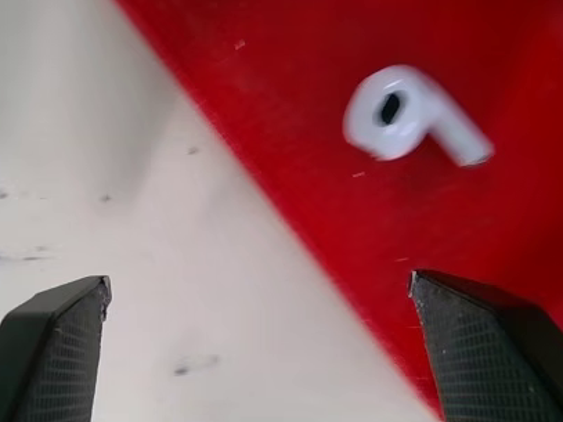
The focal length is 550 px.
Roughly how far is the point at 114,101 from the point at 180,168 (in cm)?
2.5

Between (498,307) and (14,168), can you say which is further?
(14,168)

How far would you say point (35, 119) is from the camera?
140mm

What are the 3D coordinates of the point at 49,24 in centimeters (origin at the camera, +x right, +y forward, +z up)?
(-5.9, 13.6, 4.7)

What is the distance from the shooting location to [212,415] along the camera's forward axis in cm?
15.9

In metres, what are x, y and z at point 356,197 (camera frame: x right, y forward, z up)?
(0.020, 0.151, 0.004)

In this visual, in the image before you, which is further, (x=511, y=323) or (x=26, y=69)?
(x=26, y=69)

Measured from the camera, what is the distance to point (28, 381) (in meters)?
0.06

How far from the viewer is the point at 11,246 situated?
0.473 feet

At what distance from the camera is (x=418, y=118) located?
0.460ft

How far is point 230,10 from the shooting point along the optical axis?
0.455 feet

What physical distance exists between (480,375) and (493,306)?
10 mm

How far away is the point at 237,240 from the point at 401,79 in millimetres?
59

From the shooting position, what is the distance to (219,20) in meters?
0.14

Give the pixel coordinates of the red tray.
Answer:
(378, 38)

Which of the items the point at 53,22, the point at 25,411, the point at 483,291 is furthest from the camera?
the point at 53,22

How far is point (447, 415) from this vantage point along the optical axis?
92 mm
